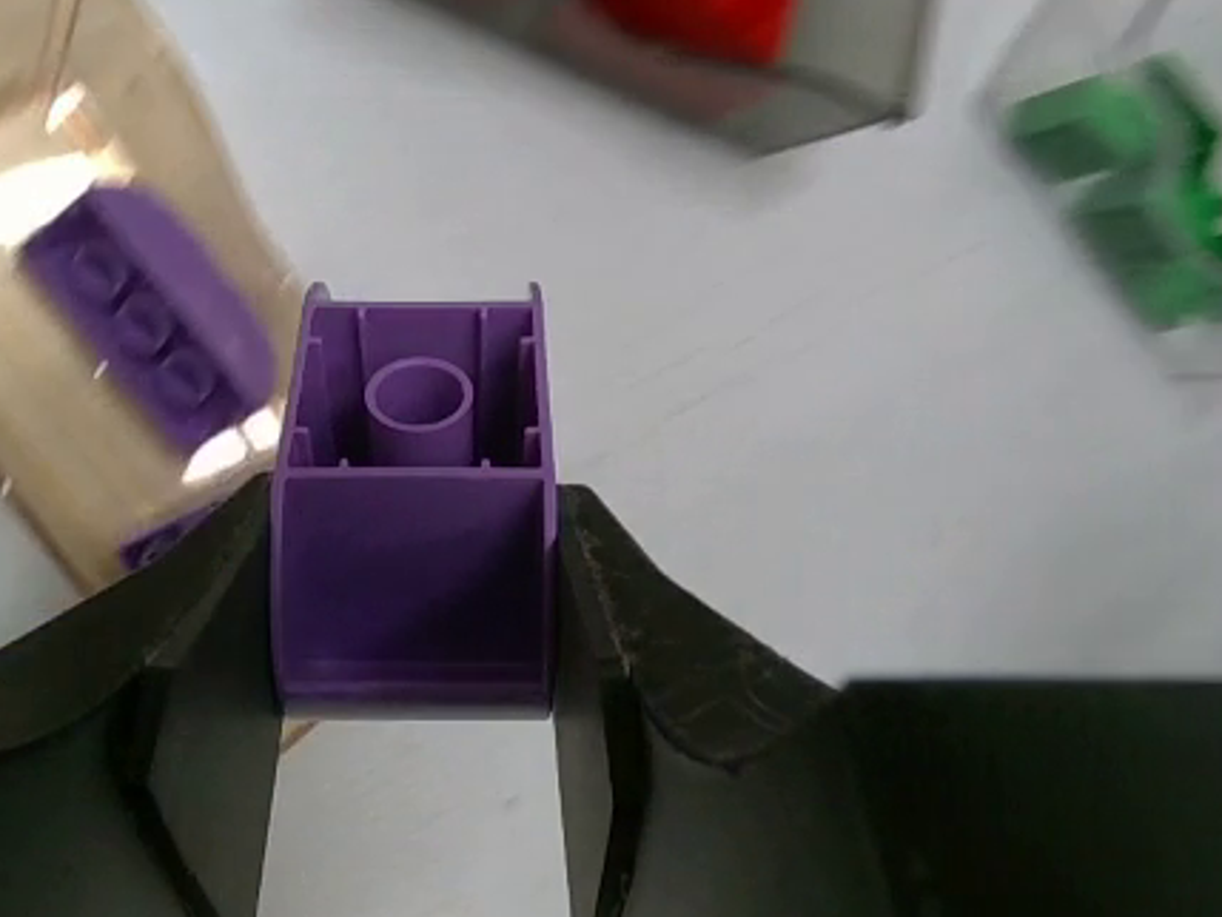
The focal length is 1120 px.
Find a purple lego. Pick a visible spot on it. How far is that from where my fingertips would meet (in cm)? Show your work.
Where the fingertips would meet: pixel (422, 507), depth ≈ 14.9 cm
Purple lego: pixel (411, 505), depth ≈ 12.9 cm
Forward = object depth - fingertip depth = 12.9 - 14.9 = -2.0 cm
Right of the fingertips ≈ -0.1 cm
Down from the fingertips ≈ -0.2 cm
Straight-line distance = √(forward² + right² + down²) = √((-2.0)² + (-0.1)² + (-0.2)²) = 2.0 cm
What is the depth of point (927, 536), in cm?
39.6
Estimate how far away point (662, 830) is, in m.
0.063
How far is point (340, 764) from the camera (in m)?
0.305
